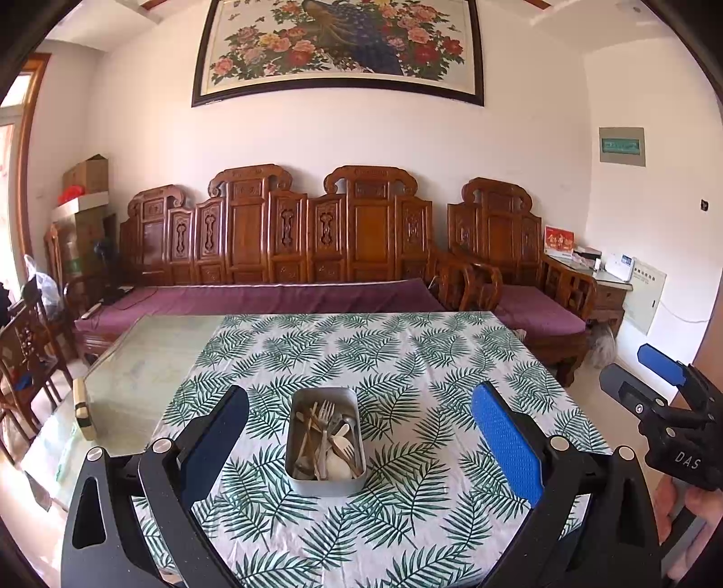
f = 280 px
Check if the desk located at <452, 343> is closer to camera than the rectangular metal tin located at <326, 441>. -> no
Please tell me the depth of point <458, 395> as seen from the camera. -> 0.578m
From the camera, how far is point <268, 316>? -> 0.898m
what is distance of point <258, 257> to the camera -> 1.487m
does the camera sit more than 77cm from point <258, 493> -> no
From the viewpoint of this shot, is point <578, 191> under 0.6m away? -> no
